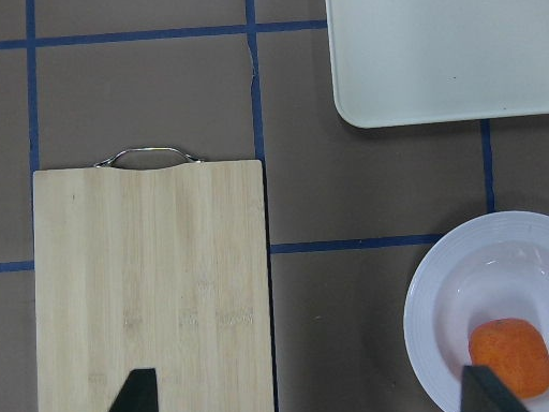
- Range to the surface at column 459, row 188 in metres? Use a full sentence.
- As far as I can tell, the surface at column 459, row 188 is 0.540 metres from the camera.
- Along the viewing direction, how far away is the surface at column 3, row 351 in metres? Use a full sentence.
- In this image, the depth of the surface at column 3, row 351 is roughly 0.532 metres.
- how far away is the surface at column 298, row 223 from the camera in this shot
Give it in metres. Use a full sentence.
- The distance between the camera and the surface at column 298, row 223 comes out to 0.538 metres.
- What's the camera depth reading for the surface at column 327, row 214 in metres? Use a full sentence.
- The z-distance from the camera to the surface at column 327, row 214 is 0.539 metres.
